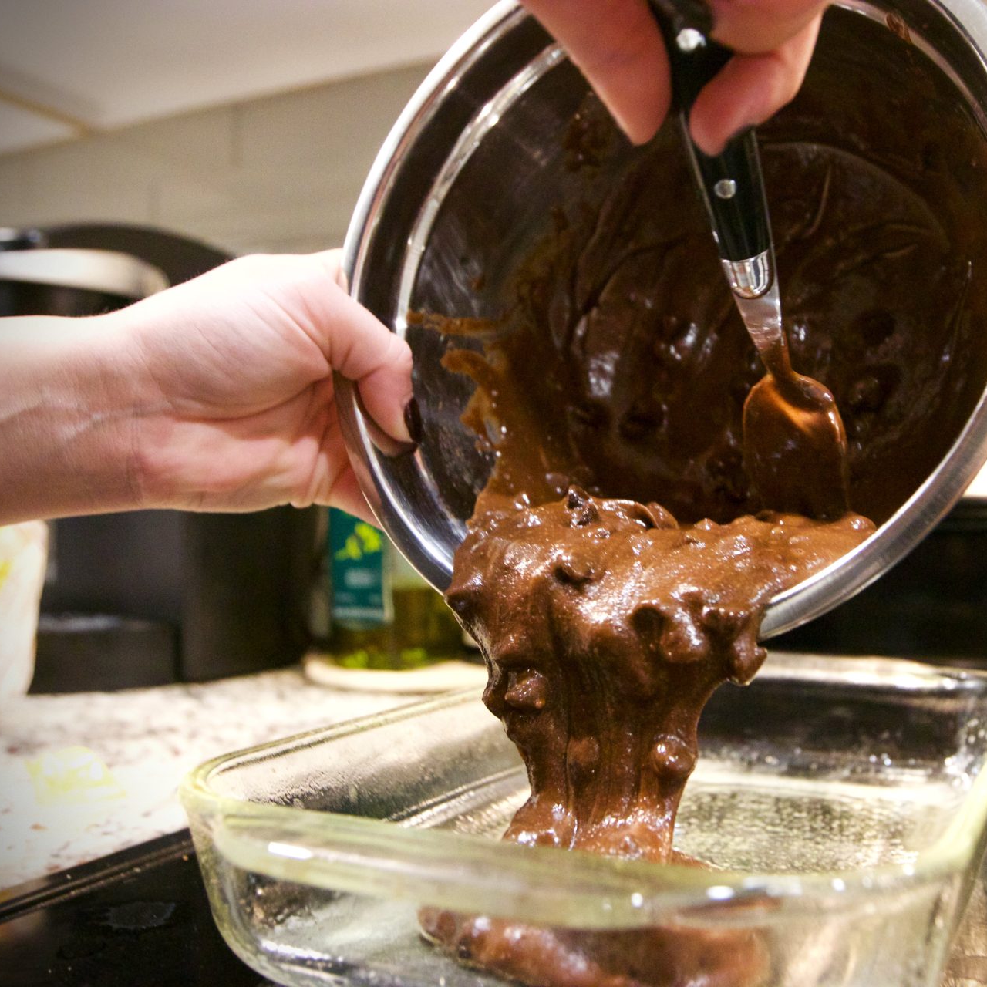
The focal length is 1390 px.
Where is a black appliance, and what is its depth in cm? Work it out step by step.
Position in the image: (140, 557)
Opposite edges: (42, 228), (207, 676)
Apparent size = sqrt((207 - 42)^2 + (676 - 228)^2) = 477 px
True size ≈ 29.2 cm
Depth = focal length * true size / apparent size = 1390 * 29.2 / 477 = 85.1 cm
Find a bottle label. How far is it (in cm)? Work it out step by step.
Position in the image: (356, 570)
Opposite edges: (348, 513), (364, 626)
Apparent size = sqrt((364 - 348)^2 + (626 - 513)^2) = 114 px
True size ≈ 7.0 cm
Depth = focal length * true size / apparent size = 1390 * 7.0 / 114 = 85.4 cm
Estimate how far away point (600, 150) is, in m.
0.59
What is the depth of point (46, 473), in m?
0.58
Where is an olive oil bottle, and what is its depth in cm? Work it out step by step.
Position in the image: (383, 604)
Opposite edges: (328, 512), (426, 665)
Apparent size = sqrt((426 - 328)^2 + (665 - 512)^2) = 182 px
True size ≈ 11.3 cm
Depth = focal length * true size / apparent size = 1390 * 11.3 / 182 = 86.3 cm
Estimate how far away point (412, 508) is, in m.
0.56
